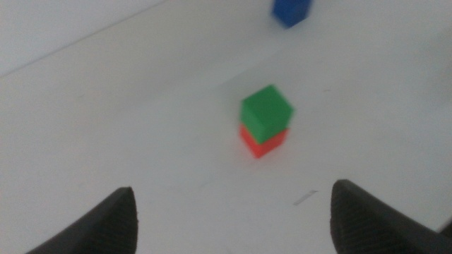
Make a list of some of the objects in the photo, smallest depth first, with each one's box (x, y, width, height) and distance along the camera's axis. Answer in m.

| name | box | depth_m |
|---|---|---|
| green cube | [240, 85, 54, 59] | 0.404 |
| red cube | [239, 124, 50, 34] | 0.458 |

